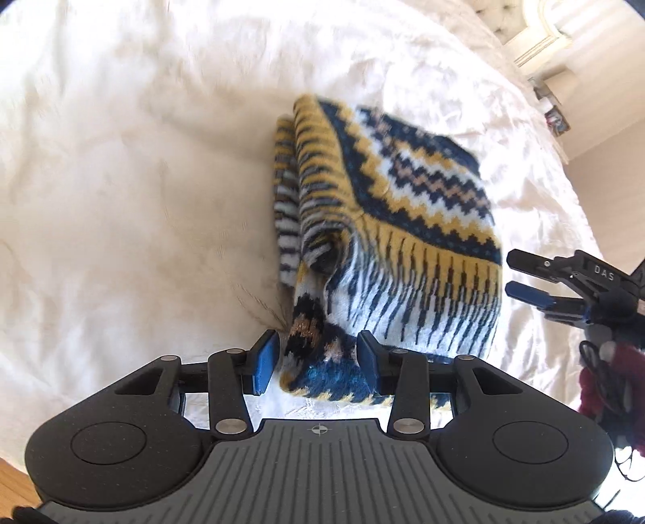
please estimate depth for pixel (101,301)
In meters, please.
0.132 meters.
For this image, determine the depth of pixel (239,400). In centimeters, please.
7.0 centimeters.
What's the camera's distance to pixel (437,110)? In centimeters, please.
39.7 centimeters.
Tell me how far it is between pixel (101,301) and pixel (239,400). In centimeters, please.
11.8 centimeters.
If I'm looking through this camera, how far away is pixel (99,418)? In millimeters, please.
51 millimeters.
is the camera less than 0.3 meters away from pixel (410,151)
Yes.
